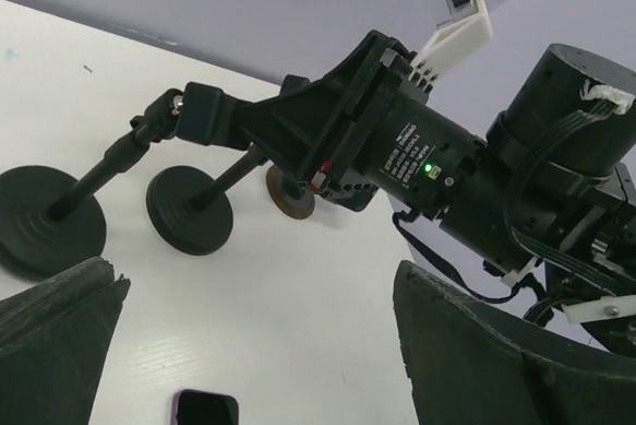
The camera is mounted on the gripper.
If the image centre were the origin and the x-axis pointed right, would the gooseneck stand at [189, 209]'s x value be positive or negative?
A) positive
B) negative
B
If each half of the frame held a separate inventory, which half's inventory, left or right, would be missing the phone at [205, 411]?
A) right
B) left
A
